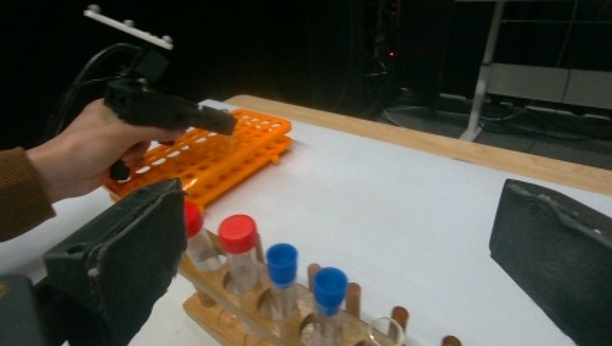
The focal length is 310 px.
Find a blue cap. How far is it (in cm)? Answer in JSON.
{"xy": [329, 277], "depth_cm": 15.0}
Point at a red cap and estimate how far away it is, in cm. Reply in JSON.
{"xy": [238, 227], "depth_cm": 16.9}
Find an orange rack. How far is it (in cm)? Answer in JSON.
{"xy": [211, 159], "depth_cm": 40.5}
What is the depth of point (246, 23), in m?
1.60
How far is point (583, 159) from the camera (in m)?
1.41
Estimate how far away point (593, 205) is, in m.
0.34
